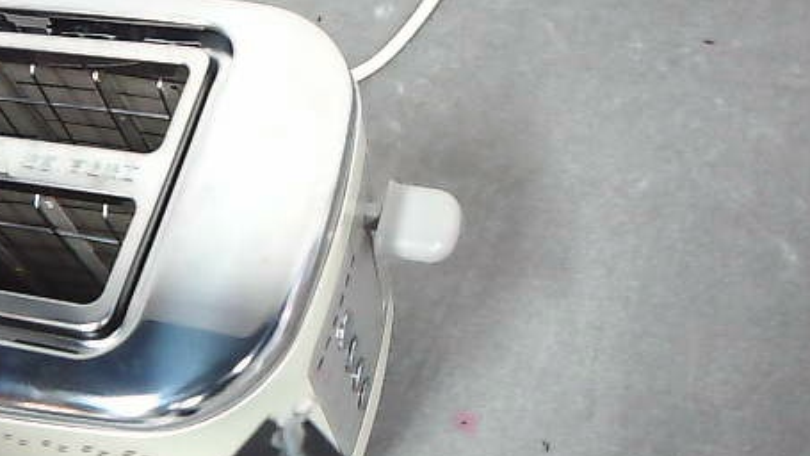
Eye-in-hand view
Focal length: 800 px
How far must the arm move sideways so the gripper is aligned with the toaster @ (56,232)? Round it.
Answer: left 0.09 m
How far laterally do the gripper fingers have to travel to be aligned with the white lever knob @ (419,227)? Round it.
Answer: right 0.04 m
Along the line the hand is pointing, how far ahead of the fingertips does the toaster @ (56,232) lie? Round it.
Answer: 0.15 m
